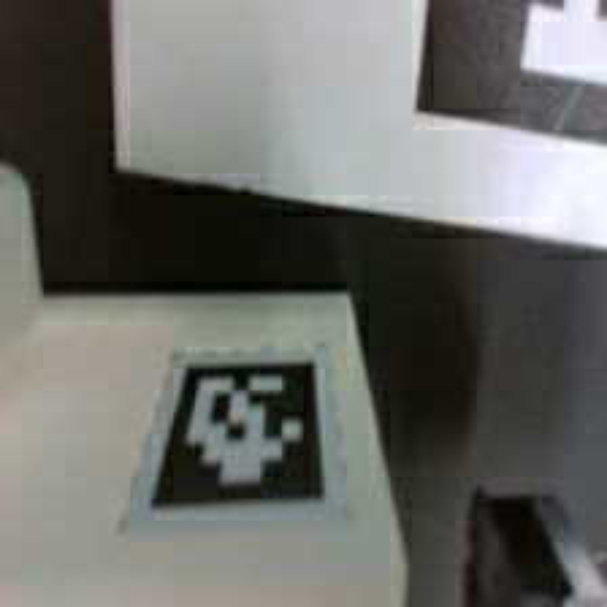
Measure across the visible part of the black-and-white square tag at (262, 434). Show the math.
Actual span: about 2.4 cm
Edges: (151, 441), (335, 431)
Apparent span = sqrt((335 - 151)^2 + (441 - 431)^2) = 184 px
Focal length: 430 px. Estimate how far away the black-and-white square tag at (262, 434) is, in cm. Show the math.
Depth = focal length * actual span / apparent span = 430 * 2.4 / 184 = 5.6 cm
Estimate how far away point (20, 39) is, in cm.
7.4
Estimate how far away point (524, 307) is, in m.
0.09
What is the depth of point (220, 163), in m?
0.08
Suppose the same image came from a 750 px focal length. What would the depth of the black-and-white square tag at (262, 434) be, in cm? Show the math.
Depth = focal length * actual span / apparent span = 750 * 2.4 / 184 = 9.8 cm
